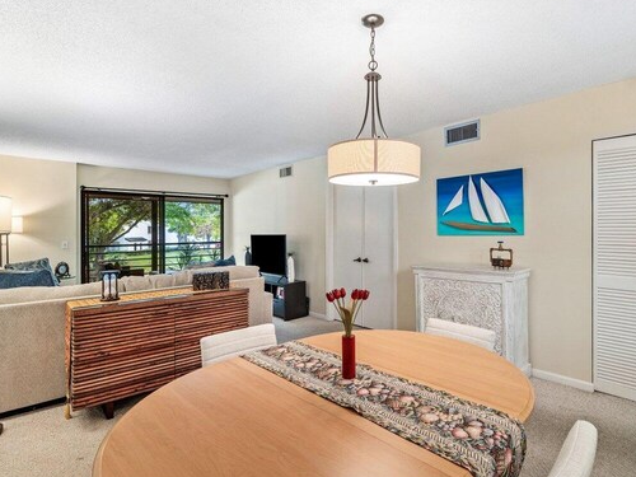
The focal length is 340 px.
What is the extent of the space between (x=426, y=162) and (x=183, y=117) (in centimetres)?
275

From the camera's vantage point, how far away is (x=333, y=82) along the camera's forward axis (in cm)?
274

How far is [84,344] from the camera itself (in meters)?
2.53

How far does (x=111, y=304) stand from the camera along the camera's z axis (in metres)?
2.66

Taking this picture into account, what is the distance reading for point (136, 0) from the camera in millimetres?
1831

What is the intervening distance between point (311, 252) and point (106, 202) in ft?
13.0

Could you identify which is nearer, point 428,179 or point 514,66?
point 514,66

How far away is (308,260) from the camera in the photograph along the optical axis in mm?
5682

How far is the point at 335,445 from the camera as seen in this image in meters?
1.01

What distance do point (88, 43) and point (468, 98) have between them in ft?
9.68

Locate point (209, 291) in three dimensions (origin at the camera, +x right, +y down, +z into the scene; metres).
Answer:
(-0.98, 0.49, 3.21)

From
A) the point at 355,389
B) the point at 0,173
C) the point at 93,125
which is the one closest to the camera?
the point at 355,389

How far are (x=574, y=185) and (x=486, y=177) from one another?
0.76m

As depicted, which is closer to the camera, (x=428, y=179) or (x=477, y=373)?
(x=477, y=373)

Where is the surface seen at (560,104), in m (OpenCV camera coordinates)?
(2.19, -1.20, 2.93)

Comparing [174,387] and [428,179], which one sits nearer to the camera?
[174,387]

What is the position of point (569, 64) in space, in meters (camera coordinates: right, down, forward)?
(1.84, -1.27, 2.37)

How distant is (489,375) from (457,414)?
1.30ft

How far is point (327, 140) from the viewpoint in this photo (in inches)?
177

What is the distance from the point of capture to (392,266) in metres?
4.40

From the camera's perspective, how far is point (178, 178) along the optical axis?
719 centimetres

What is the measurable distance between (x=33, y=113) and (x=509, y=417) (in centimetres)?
464

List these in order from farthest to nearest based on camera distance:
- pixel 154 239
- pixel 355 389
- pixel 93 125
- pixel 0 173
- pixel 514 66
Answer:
pixel 154 239 → pixel 0 173 → pixel 93 125 → pixel 514 66 → pixel 355 389
